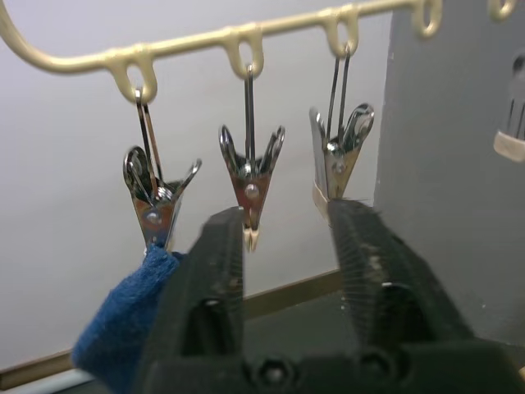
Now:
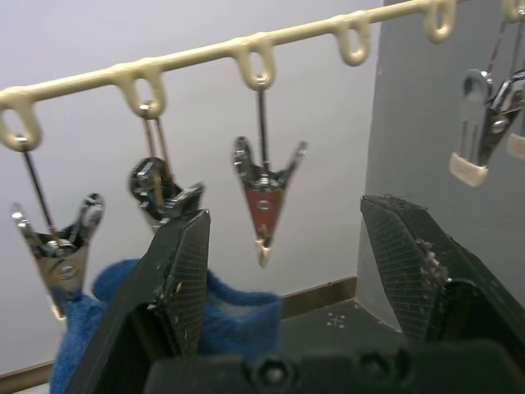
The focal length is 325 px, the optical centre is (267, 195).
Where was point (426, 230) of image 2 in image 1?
on the gripper
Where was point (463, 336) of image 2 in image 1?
on the gripper
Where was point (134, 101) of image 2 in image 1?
moved
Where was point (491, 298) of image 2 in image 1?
on the gripper
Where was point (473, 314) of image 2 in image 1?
on the gripper
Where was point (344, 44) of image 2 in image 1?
moved
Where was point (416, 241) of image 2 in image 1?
on the gripper
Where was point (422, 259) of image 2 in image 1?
on the gripper
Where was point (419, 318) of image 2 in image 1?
on the gripper
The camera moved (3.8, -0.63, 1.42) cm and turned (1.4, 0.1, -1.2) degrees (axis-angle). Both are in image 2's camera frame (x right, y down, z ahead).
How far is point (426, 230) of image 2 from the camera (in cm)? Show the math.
Match in image 1: it moves with the camera, so can't triangulate
Depth by eye: about 7.5 cm
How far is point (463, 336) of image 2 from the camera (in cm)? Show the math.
Match in image 1: it moves with the camera, so can't triangulate
Depth by eye: about 6.6 cm
